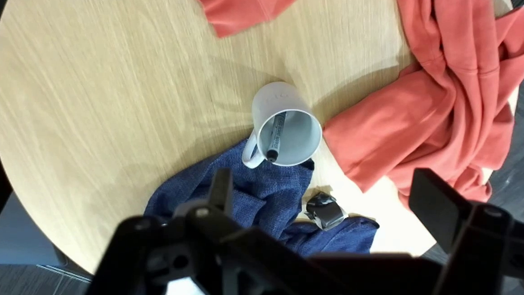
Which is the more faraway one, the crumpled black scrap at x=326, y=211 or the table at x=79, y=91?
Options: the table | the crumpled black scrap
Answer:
the crumpled black scrap
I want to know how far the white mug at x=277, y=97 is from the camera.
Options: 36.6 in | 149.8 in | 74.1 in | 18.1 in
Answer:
18.1 in
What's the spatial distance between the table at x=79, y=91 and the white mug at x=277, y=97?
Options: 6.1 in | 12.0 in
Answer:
12.0 in
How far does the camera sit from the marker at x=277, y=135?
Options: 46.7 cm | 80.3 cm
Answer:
46.7 cm
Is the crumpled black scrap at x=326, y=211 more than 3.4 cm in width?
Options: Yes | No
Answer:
Yes
